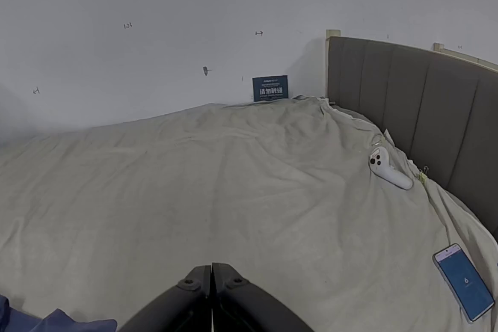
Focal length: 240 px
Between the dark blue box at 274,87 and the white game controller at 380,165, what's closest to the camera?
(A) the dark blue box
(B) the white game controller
(B)
